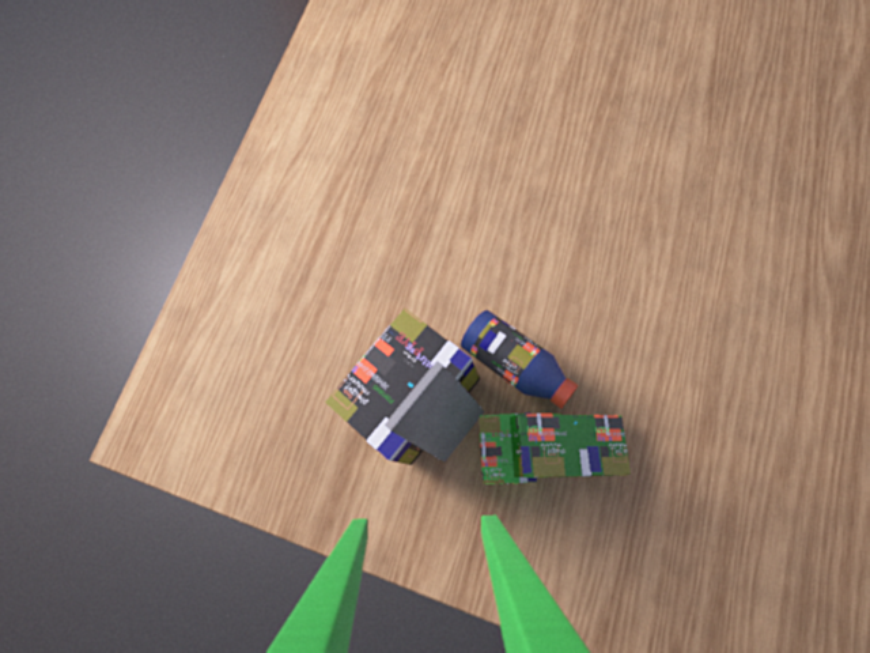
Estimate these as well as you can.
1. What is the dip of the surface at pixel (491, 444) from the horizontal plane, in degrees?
0°.
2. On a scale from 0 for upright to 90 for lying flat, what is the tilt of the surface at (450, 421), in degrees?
11°.
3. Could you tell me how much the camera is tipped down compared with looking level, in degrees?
69°.
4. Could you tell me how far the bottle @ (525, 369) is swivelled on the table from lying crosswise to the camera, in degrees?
40°.
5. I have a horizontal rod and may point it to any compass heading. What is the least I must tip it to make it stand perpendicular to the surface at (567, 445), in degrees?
64°.
